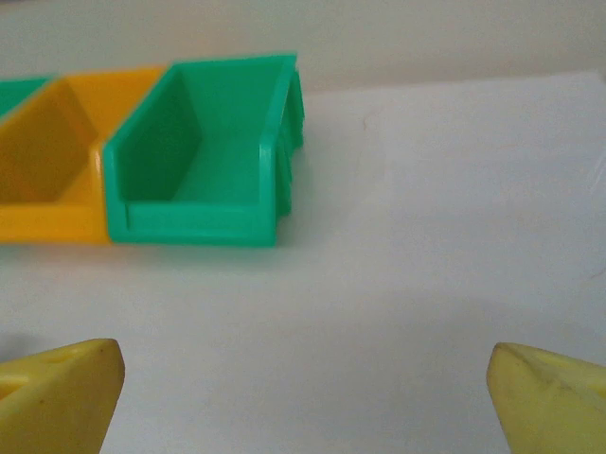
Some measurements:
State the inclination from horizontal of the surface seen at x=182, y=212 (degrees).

42°.

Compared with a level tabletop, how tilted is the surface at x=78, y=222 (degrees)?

45°.

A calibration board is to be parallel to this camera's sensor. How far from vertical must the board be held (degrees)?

46°.

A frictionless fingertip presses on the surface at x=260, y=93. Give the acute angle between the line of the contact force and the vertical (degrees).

88°.

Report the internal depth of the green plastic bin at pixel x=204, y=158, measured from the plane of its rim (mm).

74 mm.

